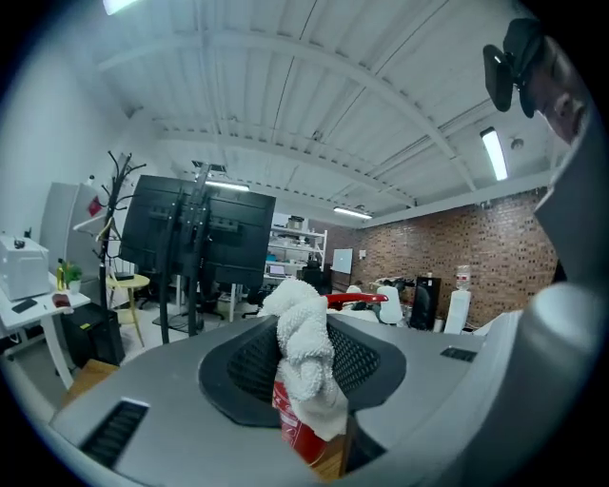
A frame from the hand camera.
Which object, the point at (x=322, y=318) or the point at (x=173, y=195), has more distance to the camera? The point at (x=173, y=195)
How far away does the point at (x=284, y=193) sit from the point where this was shot? Answer in cm. Roughly is fine. 358 centimetres
Tell me by how much the point at (x=293, y=134) is farther from the camera than the point at (x=319, y=122). Answer in cm. Roughly is fine. 25 centimetres
Camera-to-bunched white cloth at (x=304, y=358) range? Answer in cm. Roughly is fine. 7 centimetres
How far does the point at (x=356, y=189) lie from the point of view of this shot? Answer in cm. Roughly is fine. 312 centimetres
how far the point at (x=319, y=122) from the bunched white cloth at (x=304, y=358)
Answer in cm. Roughly is fine. 213 centimetres
Using depth, how far is the point at (x=322, y=318) from the point at (x=198, y=214)? Answer in cm. Roughly is fine. 100 centimetres
How far into the scene is the point at (x=198, y=214), counting from the camera? Answer in cm. Roughly is fine. 80 centimetres
